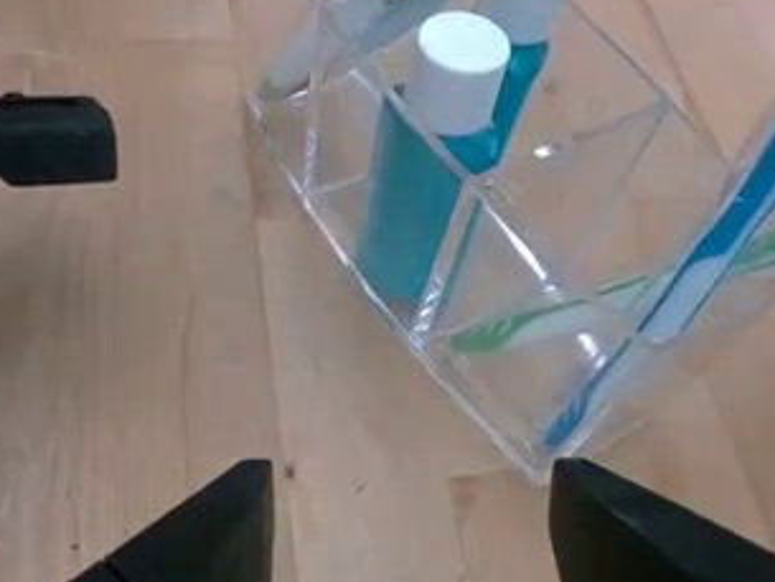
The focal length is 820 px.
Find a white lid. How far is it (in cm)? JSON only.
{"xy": [461, 62], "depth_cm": 19.1}
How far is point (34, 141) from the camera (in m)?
0.202
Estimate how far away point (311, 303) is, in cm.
26.4
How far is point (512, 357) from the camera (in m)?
0.246
